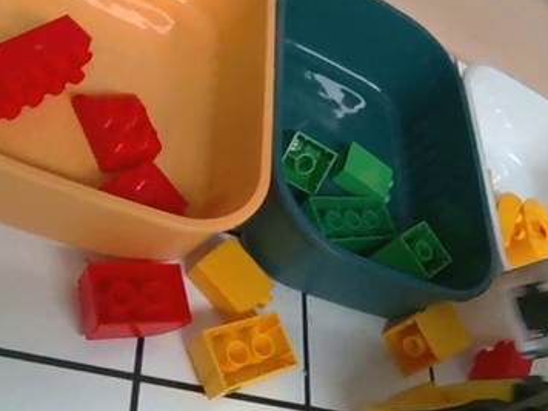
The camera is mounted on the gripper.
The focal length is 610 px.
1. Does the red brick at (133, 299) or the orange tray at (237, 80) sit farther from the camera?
The orange tray.
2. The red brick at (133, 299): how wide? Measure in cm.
Roughly 5.2 centimetres.
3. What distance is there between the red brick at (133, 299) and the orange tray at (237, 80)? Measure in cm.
Roughly 16.5 centimetres.
